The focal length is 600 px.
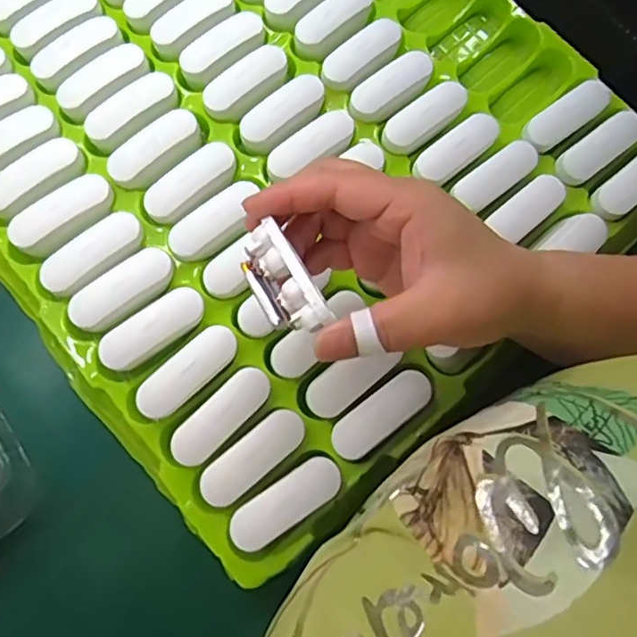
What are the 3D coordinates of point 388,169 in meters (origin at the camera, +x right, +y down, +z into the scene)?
(0.046, -0.099, 0.388)

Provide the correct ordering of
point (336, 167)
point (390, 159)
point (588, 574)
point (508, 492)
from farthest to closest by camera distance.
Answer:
point (390, 159) > point (336, 167) > point (508, 492) > point (588, 574)

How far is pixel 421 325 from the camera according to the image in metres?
0.267

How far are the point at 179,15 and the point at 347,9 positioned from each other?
11.8 cm

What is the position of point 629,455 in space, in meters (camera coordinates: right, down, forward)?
(0.118, 0.050, 0.240)

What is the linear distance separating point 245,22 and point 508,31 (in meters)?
0.189

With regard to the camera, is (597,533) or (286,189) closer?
(597,533)

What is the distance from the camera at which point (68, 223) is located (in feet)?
1.200

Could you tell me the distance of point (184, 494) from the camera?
0.356m

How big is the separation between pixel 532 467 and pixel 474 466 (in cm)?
2.5

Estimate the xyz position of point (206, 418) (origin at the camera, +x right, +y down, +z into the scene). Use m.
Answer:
(-0.063, 0.054, 0.349)

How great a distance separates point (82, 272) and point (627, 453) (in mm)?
297

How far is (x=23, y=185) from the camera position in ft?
1.199

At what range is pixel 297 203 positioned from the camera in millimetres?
279

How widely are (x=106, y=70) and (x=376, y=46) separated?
0.184 meters

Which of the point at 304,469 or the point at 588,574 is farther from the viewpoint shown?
the point at 304,469

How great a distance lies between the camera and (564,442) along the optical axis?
255mm

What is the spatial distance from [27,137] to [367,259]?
0.775 feet

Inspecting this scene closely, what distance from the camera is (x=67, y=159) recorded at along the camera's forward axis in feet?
1.208

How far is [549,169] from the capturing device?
1.286ft

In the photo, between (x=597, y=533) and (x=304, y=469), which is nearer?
(x=597, y=533)

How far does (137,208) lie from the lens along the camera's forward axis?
0.379m

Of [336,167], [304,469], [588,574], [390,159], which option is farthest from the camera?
[390,159]
